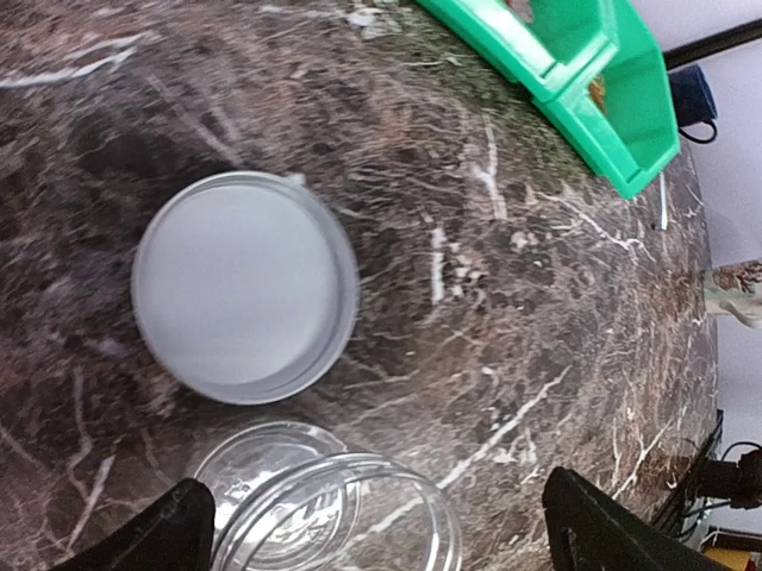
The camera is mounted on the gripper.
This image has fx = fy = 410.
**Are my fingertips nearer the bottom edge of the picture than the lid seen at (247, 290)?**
Yes.

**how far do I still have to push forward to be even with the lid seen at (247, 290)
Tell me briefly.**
7.3 cm forward.

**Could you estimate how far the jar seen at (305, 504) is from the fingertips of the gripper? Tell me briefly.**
Roughly 8.0 cm.

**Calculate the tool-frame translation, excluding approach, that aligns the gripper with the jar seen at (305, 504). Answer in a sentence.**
In the gripper frame, pointing the fingers straight at the jar seen at (305, 504) calls for a shift of 3.1 cm left and 6.1 cm down.

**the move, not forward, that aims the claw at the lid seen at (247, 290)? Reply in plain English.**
Needs 5.0 cm left and 2.5 cm up to point at the lid seen at (247, 290).

